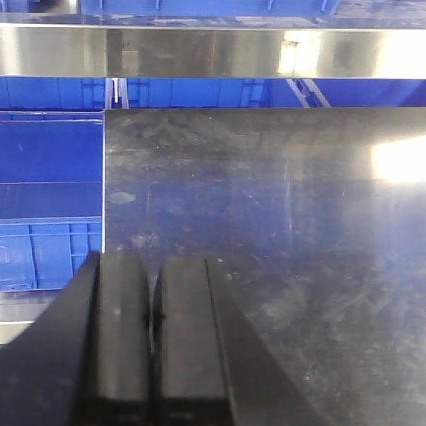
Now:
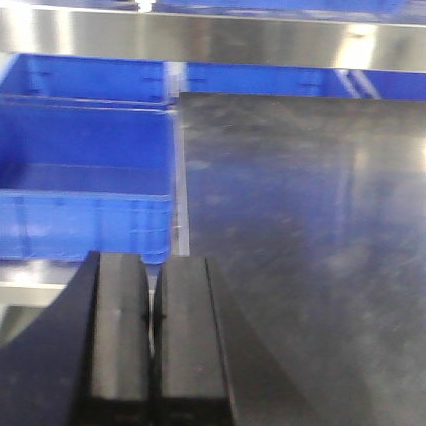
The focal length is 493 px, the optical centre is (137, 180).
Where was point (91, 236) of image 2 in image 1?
[27, 263]
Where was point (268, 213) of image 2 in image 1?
[203, 251]
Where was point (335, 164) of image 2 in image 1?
[274, 186]
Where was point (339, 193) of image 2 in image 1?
[280, 220]
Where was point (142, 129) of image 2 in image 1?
[80, 141]
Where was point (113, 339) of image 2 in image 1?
moved
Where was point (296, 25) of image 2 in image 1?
[226, 34]
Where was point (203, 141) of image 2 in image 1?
[132, 167]
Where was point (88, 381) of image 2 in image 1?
on the gripper
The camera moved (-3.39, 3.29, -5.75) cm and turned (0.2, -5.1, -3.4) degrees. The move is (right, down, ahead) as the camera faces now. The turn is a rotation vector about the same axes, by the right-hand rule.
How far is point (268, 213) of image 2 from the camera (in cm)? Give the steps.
Match in image 1: (203, 251)
Lens distortion: small
Corrected for the turn = (203, 251) rotated by (-0.2, 5.1, 3.4) degrees = (244, 259)
Shift in y = 259 − 213 = 46 px
Pixels from centre = 259 − 180 = 79 px
Depth = (focal length × move down − pixels from centre × move ahead) ÷ shift = (493 × 3.29 − 79 × (-5.75)) ÷ 46 = (1621.97 − (-454.25)) ÷ 46 = 2076.22 ÷ 46 = 45.1 cm
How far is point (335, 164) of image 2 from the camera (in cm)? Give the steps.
Match in image 1: (274, 186)
Lens distortion: small
Corrected for the turn = (274, 186) rotated by (-0.2, 5.1, 3.4) degrees = (322, 198)
Shift in y = 198 − 164 = 34 px
Pixels from centre = 198 − 180 = 18 px
Depth = (focal length × move down − pixels from centre × move ahead) ÷ shift = (493 × 3.29 − 18 × (-5.75)) ÷ 34 = (1621.97 − (-103.5)) ÷ 34 = 1725.47 ÷ 34 = 50.7 cm
